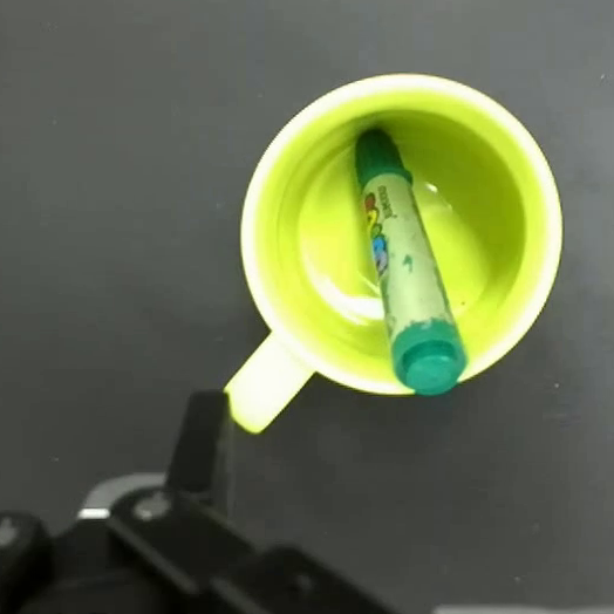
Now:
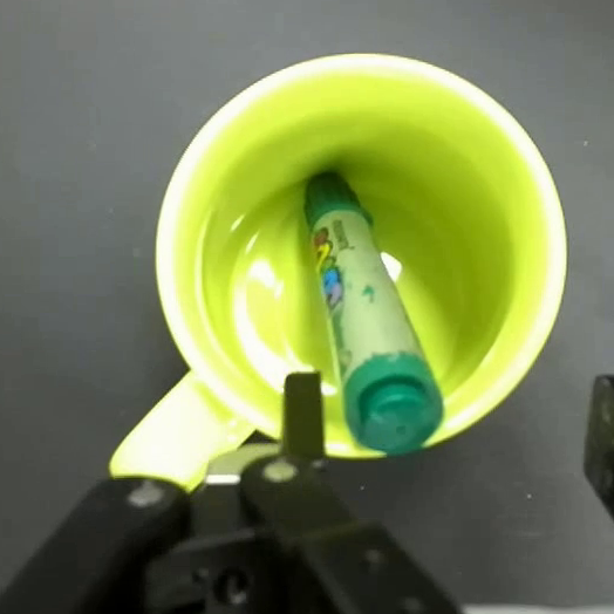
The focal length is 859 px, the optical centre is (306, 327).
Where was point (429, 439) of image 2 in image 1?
[462, 376]
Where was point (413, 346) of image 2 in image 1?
[442, 311]
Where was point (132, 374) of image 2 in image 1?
[223, 307]
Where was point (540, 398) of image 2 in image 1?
[562, 304]
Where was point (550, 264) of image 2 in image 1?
[549, 236]
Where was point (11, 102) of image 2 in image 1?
[96, 82]
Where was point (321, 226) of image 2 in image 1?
[369, 191]
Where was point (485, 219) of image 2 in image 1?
[503, 183]
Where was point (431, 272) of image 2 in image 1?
[467, 206]
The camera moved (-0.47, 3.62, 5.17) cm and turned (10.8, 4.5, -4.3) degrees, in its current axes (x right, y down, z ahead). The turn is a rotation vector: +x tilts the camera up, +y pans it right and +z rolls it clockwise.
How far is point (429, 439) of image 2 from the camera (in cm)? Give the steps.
Match in image 1: (462, 376)
Lens distortion: small
With the camera's turn undone = (462, 376) rotated by (-10.8, -4.5, 4.3) degrees = (386, 550)
Disparity in y = 550 - 439 = 111 px
Pixels from centre = 550 - 327 = 223 px
Depth = (focal length · move down - pixels from centre · move ahead) / disparity = (859 · 3.62 - 223 · 5.17) / 111 = (3109.58 - 1152.91) / 111 = 1956.67 / 111 = 17.6 cm
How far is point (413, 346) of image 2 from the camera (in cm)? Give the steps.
Match in image 1: (442, 311)
Lens distortion: small
With the camera's turn undone = (442, 311) rotated by (-10.8, -4.5, 4.3) degrees = (370, 482)
Disparity in y = 482 - 346 = 136 px
Pixels from centre = 482 - 327 = 155 px
Depth = (focal length · move down - pixels from centre · move ahead) / disparity = (859 · 3.62 - 155 · 5.17) / 136 = (3109.58 - 801.35) / 136 = 2308.23 / 136 = 17.0 cm
